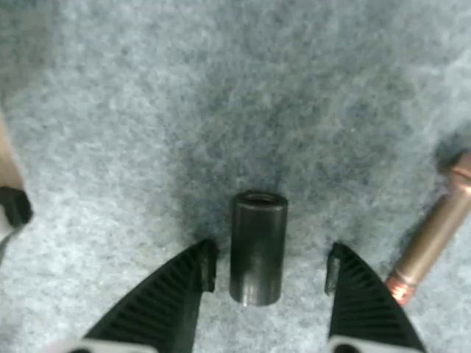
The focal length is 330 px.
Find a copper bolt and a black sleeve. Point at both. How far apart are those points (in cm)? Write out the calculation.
Copper bolt: at (434, 235), depth ≈ 12.0 cm
Black sleeve: at (257, 246), depth ≈ 11.6 cm
Gap across the image ≈ 6.4 cm
Depth gap = 12.0 − 11.6 = 0.4 cm
Straight-line distance = √(gap across the image² + depth gap²) = √(6.4² + 0.4²) = 6.4 cm
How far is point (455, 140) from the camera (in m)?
0.117
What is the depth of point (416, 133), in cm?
11.7
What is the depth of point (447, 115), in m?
0.115
